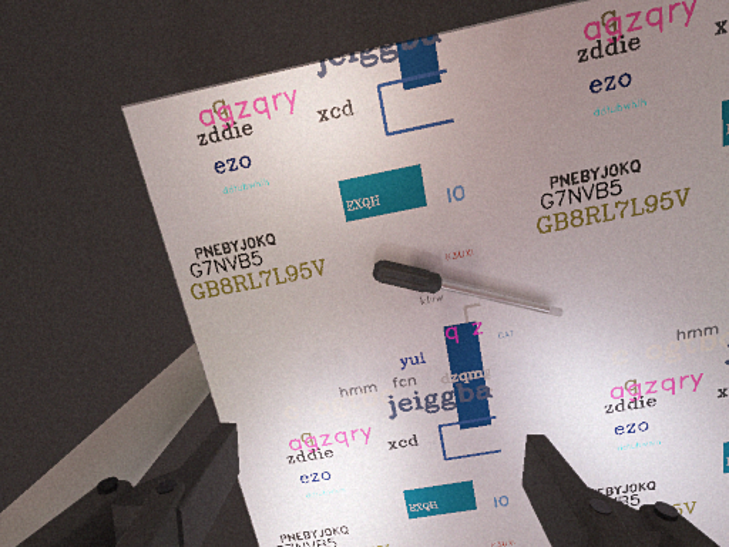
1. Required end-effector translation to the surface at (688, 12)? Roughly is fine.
Right 18cm / up 19cm / forward 15cm
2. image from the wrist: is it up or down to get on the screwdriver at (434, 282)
Up
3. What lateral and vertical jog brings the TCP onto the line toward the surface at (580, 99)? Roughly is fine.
Right 12cm / up 14cm
